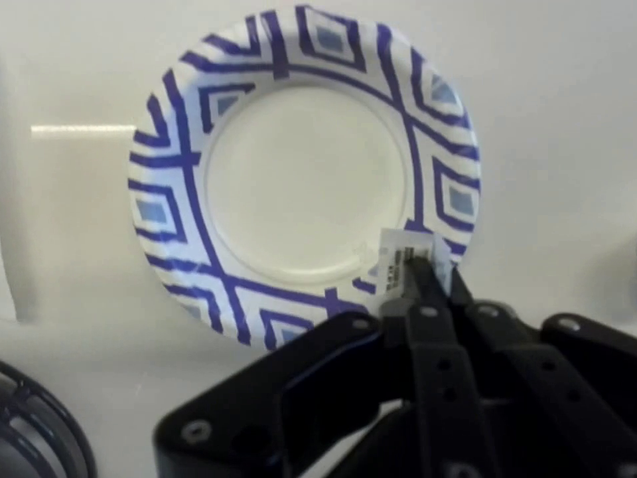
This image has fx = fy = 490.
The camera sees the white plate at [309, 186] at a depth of 0.24 m.
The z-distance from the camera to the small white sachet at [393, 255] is 0.16 m.
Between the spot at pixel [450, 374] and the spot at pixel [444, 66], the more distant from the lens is the spot at pixel [444, 66].
